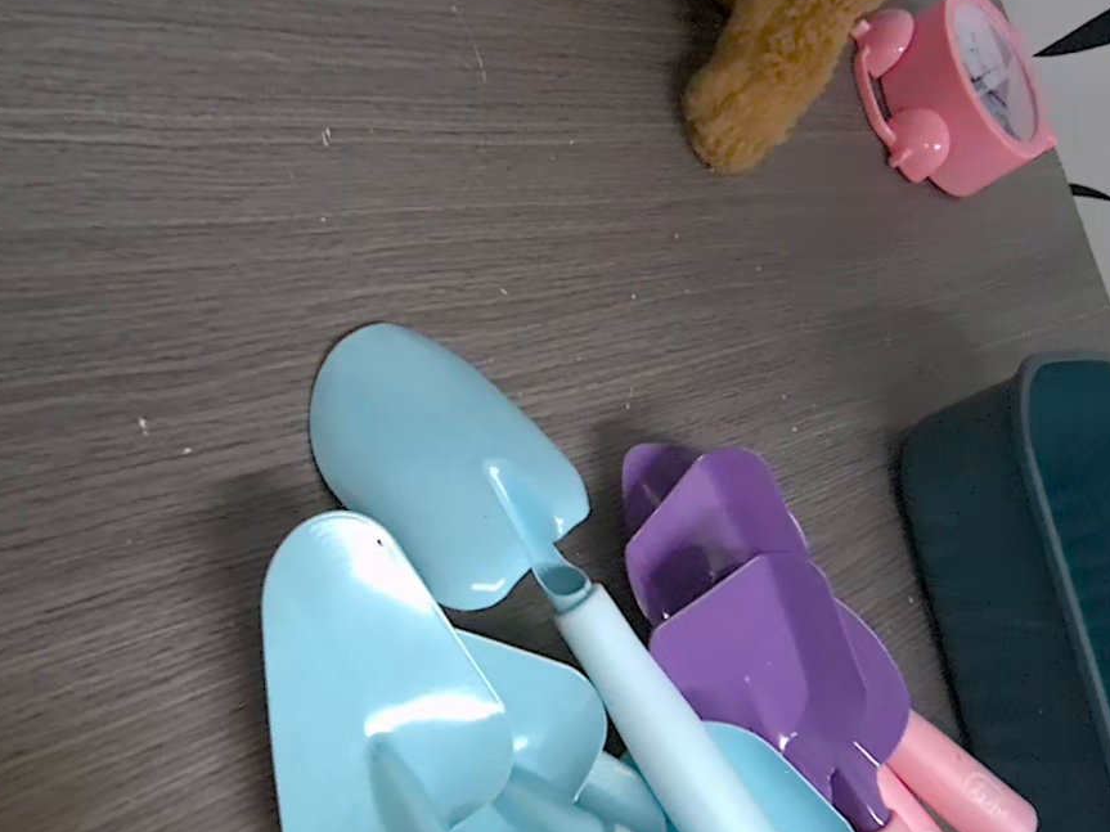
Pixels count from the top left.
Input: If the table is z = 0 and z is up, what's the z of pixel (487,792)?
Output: Its height is 1.7 centimeters.
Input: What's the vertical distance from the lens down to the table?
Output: It's 21.6 centimeters up.
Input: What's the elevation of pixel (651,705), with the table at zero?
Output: It's 3.8 centimeters up.
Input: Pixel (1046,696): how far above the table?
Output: Its height is 3.5 centimeters.
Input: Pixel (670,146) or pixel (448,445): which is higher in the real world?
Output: Pixel (448,445) is higher.
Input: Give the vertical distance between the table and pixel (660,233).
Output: It's 0.0 centimeters up.
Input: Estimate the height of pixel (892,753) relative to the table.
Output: It's 1.9 centimeters up.
